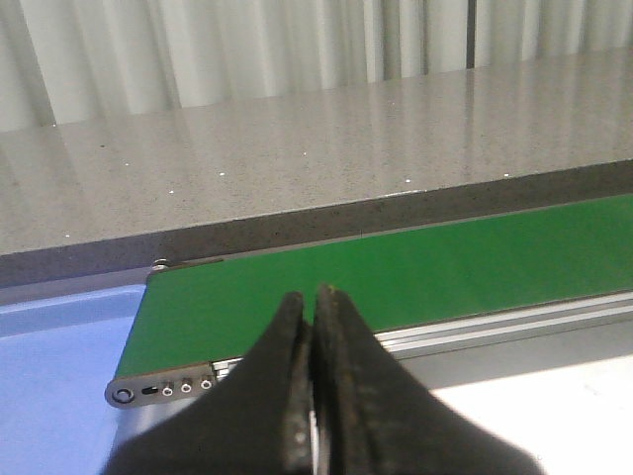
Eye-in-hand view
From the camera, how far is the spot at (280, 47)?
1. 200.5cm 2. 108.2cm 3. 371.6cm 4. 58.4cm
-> 2
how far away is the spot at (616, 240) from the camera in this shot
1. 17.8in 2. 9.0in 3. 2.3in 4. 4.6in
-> 1
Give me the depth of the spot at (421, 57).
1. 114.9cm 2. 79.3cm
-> 1
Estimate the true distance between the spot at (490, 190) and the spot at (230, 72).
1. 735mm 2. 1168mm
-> 1
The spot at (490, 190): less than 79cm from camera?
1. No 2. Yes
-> 2
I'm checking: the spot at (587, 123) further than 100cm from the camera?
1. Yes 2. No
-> 2
